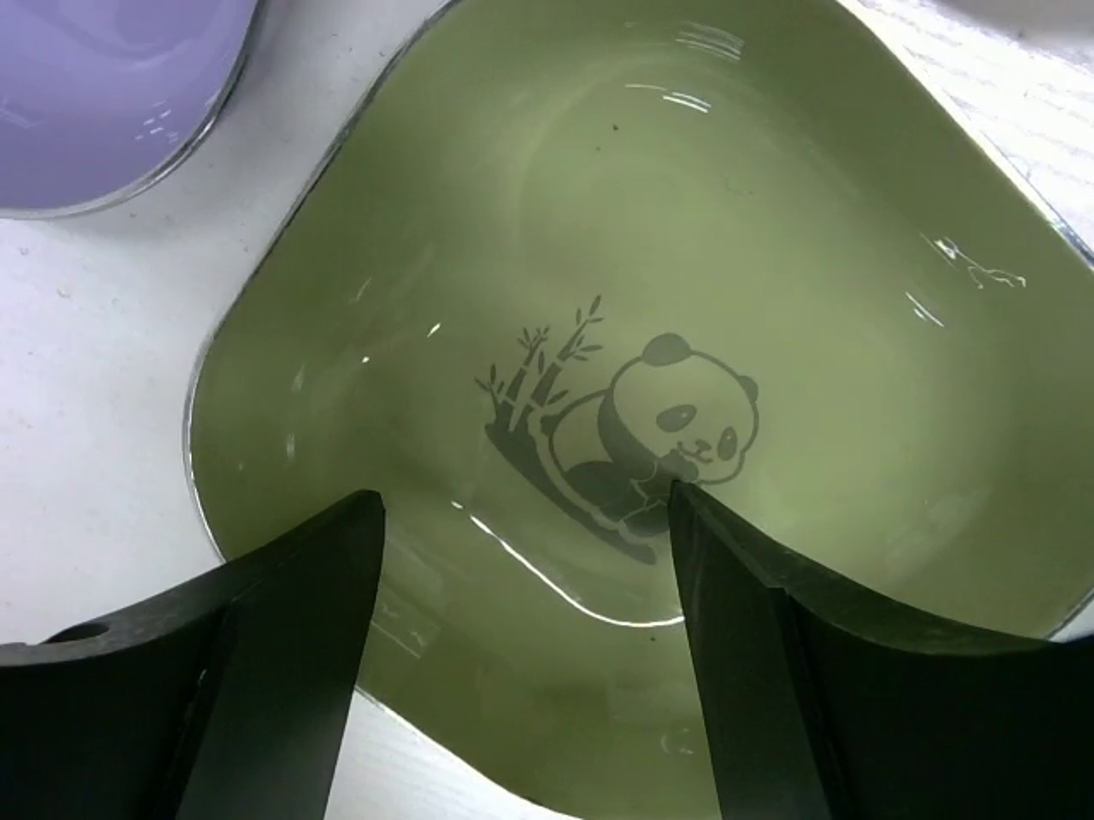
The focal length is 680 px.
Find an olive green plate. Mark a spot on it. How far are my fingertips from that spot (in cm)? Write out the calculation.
Where the fingertips would meet: pixel (526, 502), depth ~ 14.9 cm
Olive green plate: pixel (684, 255), depth ~ 13.1 cm
Ahead = object depth - fingertip depth = 13.1 - 14.9 = -1.8 cm
Right of the fingertips ~ 3.1 cm
Down from the fingertips ~ -5.0 cm
Distance = sqrt(ahead**2 + right**2 + down**2) = sqrt((-1.8)**2 + 3.1**2 + (-5.0)**2) = 6.2 cm
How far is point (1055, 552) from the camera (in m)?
0.124
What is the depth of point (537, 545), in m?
0.156
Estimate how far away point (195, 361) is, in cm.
15.3
